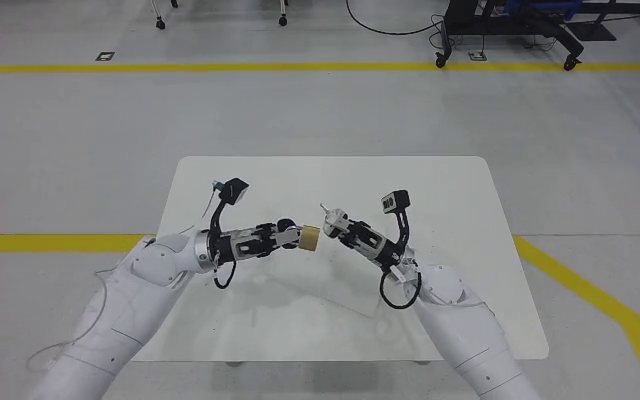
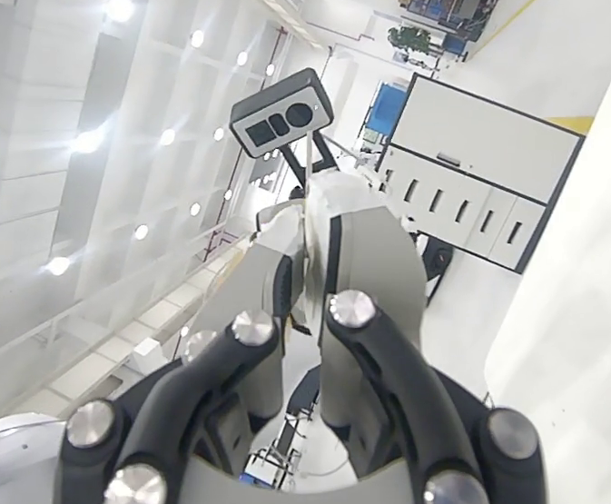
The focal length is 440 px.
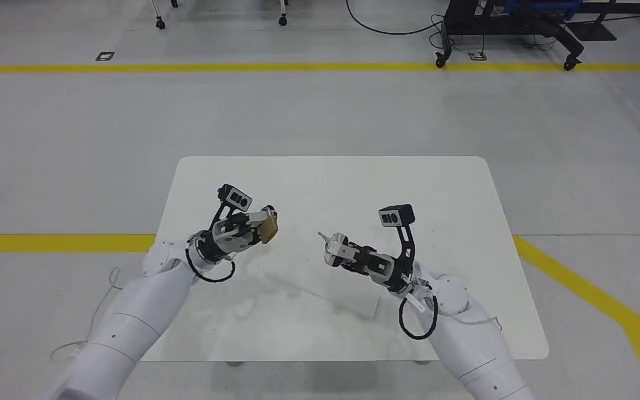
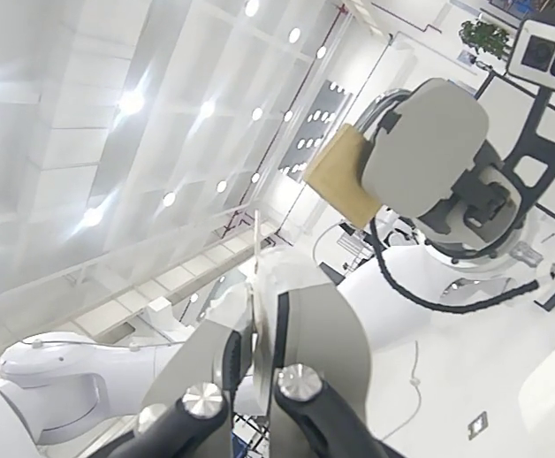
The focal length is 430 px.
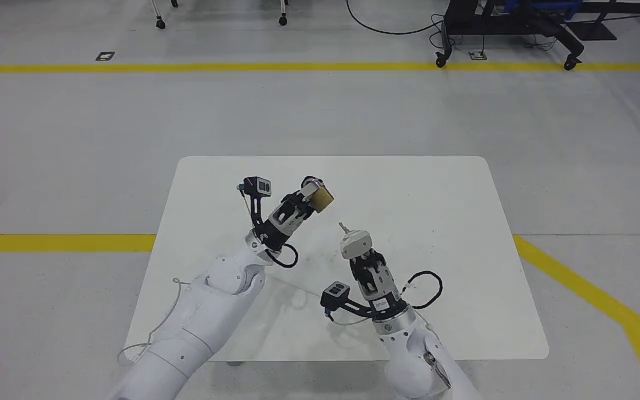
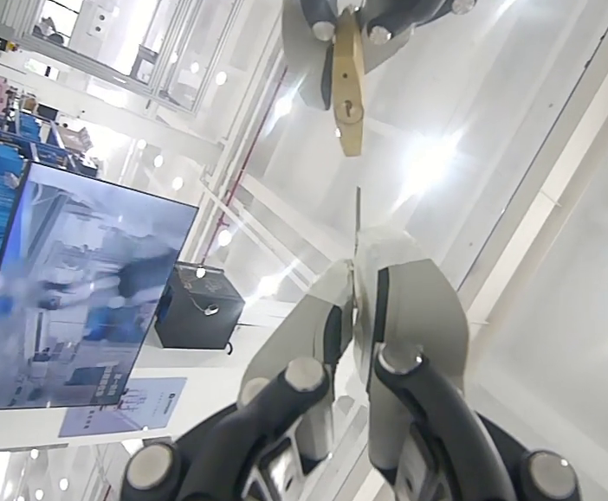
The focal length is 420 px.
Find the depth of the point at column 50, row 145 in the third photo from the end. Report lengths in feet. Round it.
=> 12 ft
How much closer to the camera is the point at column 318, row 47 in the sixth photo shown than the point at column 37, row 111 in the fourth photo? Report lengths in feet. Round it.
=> 11 ft
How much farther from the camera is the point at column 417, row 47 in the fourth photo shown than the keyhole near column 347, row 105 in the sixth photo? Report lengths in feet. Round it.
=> 20 ft
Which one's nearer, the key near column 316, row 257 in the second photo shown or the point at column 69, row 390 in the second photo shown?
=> the key near column 316, row 257 in the second photo shown
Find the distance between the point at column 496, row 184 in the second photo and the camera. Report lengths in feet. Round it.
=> 7 ft
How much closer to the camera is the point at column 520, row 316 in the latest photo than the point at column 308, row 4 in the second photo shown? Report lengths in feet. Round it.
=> 9 ft
